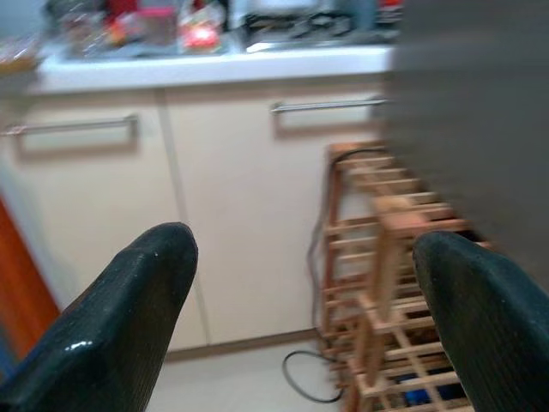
How far is the surface at (298, 162) to the surface at (204, 78) (inches)? Leave out the unit. 9.1
Depth reading at the surface at (340, 101) (inches)? Leave out the unit. 25.0
Where along the depth axis is the surface at (124, 157), counting from the camera (inches)? Leave out the unit. 24.1
From the camera's point of view, is the surface at (38, 284) more than 10 inches away? Return a boolean. true
Check whether the surface at (298, 162) lies at a greater depth than the surface at (190, 71). Return a boolean. true
Depth of the surface at (309, 232) from the viewer (inches)? Leave out the unit. 31.0
Taking 10 inches as the threshold, is the surface at (204, 78) beyond it from the camera? Return a boolean. true
The surface at (124, 157) is how far from the surface at (340, 101) (inches)? Leave out the unit. 15.6
